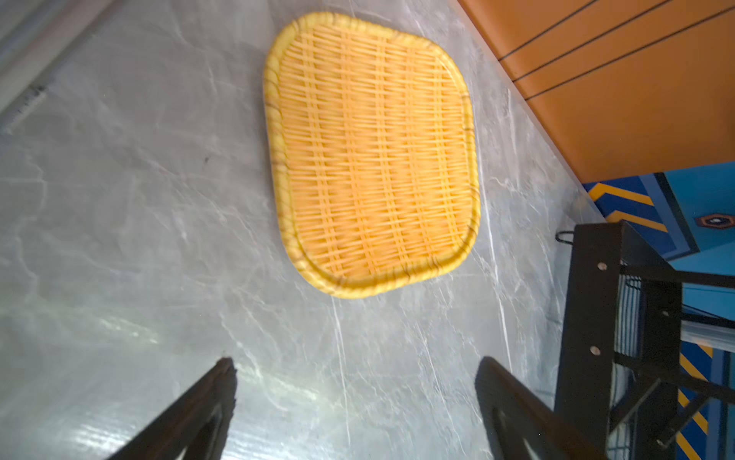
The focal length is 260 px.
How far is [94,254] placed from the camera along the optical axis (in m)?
0.143

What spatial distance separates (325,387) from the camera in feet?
0.667

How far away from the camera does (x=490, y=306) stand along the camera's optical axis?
302 millimetres

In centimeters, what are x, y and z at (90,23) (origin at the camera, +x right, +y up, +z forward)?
(-15.2, 10.7, 14.5)

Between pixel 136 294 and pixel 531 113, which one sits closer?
pixel 136 294

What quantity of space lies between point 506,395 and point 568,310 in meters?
0.346

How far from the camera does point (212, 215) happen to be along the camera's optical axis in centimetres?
17.0

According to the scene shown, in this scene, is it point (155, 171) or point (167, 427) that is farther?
point (155, 171)

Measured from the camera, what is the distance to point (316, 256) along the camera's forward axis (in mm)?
182

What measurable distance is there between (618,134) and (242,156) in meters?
0.493

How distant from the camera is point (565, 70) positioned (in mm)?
330

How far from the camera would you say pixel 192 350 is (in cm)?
16.4

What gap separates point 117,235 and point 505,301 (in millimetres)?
370

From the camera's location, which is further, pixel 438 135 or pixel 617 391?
pixel 617 391

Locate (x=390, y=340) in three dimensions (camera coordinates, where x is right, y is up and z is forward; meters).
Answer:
(0.029, -0.097, 0.233)

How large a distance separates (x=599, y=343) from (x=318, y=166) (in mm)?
371

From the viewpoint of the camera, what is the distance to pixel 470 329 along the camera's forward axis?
0.933ft
